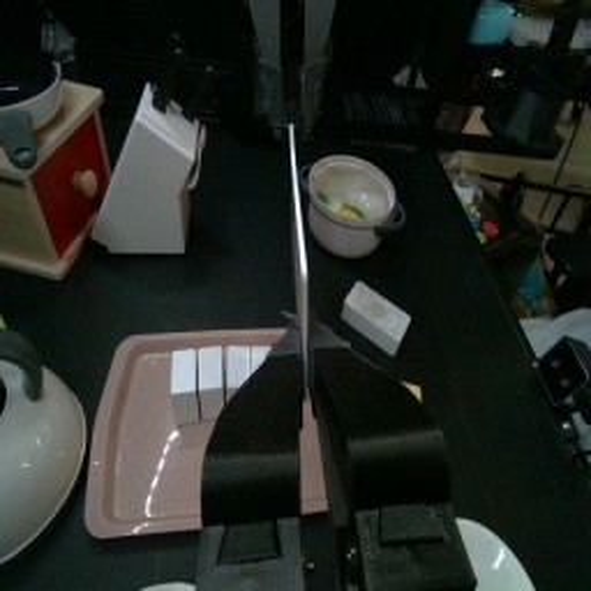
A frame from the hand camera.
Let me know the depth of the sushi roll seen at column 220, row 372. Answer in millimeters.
305 millimeters
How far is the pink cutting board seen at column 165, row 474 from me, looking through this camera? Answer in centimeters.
29.2 centimeters
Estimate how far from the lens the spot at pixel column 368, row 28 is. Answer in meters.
0.704 meters
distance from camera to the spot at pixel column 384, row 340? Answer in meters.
0.375 meters
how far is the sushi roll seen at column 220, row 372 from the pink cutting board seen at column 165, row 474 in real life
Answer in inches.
2.9 inches
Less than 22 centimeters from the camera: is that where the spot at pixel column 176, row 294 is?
no
